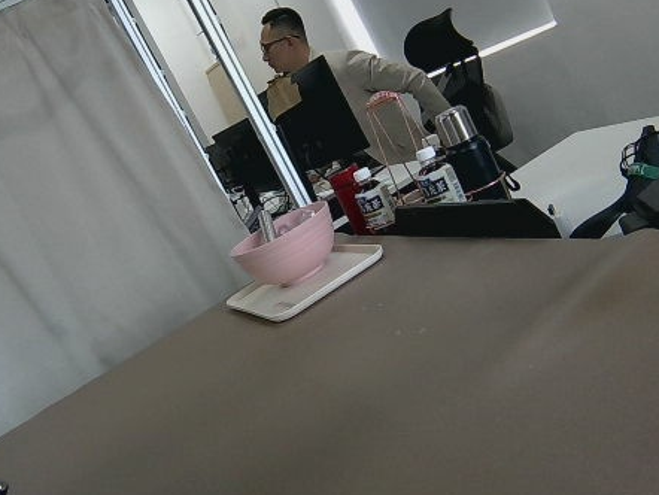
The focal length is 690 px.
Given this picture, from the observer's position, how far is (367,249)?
3.821ft

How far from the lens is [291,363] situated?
2.843 ft

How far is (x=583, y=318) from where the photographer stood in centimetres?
61.9

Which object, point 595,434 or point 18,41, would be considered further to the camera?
point 18,41

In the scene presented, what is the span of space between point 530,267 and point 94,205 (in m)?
1.366

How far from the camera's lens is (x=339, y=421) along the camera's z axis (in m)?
0.661

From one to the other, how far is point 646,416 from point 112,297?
5.257ft

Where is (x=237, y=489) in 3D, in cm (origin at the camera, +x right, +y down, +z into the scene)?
(-8.4, 22.1, 63.2)

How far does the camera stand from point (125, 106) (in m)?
1.875

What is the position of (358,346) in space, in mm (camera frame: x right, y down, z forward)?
(34, 116, 812)

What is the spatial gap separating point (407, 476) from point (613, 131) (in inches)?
47.71

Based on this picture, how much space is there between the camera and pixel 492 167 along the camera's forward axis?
1.171 meters

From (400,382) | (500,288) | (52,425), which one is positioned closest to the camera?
(400,382)

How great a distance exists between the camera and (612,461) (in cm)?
43.9

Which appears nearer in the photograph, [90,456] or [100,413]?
[90,456]

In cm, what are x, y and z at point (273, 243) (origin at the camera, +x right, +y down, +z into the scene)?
(-9.3, -0.6, 114.1)

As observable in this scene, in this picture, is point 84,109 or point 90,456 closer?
point 90,456

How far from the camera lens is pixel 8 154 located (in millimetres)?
1756

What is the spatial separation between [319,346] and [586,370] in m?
0.394

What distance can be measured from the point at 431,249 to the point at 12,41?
1350mm

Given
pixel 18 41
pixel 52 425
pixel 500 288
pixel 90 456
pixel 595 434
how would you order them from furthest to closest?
pixel 18 41 → pixel 52 425 → pixel 90 456 → pixel 500 288 → pixel 595 434

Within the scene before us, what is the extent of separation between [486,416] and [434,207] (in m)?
0.548

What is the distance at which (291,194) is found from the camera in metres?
1.427
